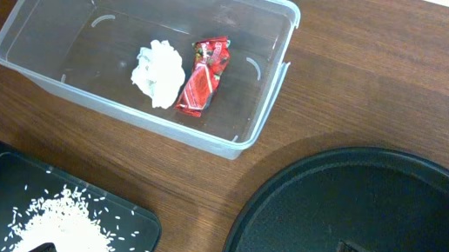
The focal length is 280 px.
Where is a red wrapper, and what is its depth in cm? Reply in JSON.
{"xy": [211, 48], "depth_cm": 38.9}
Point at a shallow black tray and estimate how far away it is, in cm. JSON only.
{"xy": [373, 196], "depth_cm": 35.2}
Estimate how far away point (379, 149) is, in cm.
35.6
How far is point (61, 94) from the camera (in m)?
0.378
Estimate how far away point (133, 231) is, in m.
0.353
